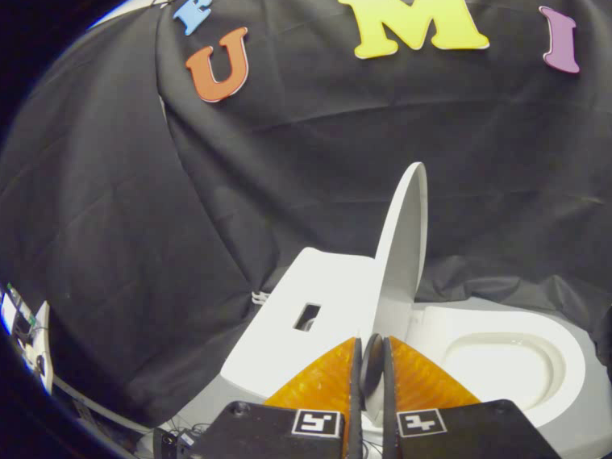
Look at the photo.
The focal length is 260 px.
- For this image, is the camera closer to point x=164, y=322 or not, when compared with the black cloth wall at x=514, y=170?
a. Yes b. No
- b
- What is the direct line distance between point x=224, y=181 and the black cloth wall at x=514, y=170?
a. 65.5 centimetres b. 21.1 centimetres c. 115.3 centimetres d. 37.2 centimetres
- c
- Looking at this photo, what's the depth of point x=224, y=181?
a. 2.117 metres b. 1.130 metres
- b
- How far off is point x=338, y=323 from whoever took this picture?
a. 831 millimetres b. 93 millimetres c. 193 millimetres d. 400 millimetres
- d
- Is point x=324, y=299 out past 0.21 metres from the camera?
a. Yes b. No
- a
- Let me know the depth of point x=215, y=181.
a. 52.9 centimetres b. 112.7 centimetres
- b
